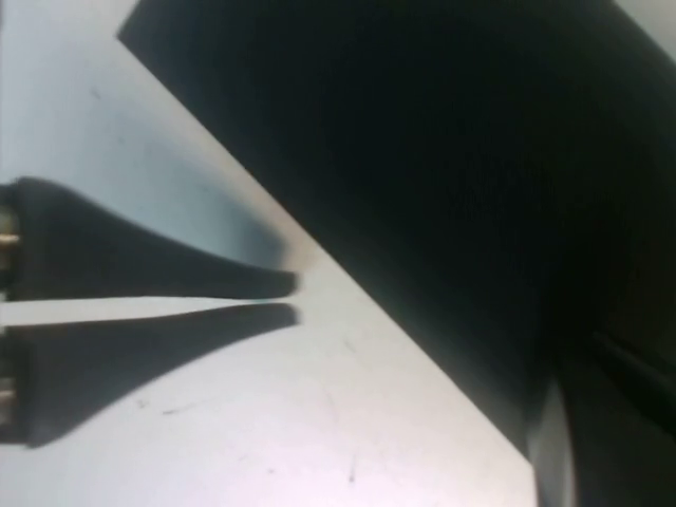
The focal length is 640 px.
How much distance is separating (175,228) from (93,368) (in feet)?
0.183

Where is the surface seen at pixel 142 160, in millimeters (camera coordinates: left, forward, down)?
(58, 194, -32)

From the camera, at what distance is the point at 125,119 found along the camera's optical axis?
0.627 ft

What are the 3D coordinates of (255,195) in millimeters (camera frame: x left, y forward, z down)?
(23, 182, -20)

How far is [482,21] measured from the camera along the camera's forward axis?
5.82 inches

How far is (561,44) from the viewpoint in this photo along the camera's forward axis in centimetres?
14.5

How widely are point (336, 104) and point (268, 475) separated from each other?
0.407 ft

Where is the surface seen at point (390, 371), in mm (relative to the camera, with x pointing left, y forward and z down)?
(-15, 182, 30)

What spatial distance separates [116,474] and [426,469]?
12.1 centimetres

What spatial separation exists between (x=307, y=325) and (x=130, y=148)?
0.076m

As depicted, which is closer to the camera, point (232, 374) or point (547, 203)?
point (547, 203)

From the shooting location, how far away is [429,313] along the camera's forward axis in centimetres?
17.2

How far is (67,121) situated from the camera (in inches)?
7.85

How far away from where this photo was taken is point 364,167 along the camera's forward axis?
0.540 ft

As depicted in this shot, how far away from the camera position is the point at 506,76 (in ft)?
0.489

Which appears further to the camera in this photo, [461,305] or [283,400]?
[283,400]

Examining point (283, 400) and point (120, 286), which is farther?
point (283, 400)

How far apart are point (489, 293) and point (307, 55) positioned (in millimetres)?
75

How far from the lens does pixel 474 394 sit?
176 mm

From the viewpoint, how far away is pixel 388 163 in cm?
16.2

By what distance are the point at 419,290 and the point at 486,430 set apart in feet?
0.143
